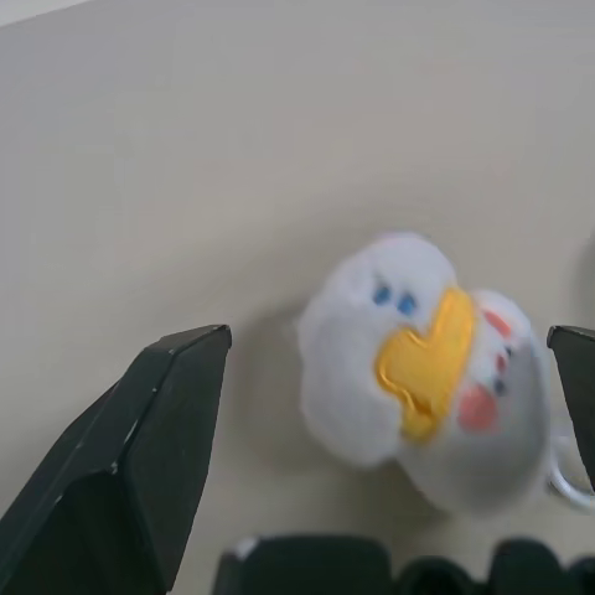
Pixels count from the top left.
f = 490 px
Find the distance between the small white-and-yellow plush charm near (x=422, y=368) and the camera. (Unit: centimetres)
10.4 centimetres.
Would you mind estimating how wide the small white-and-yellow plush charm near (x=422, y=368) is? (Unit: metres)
0.067 metres.
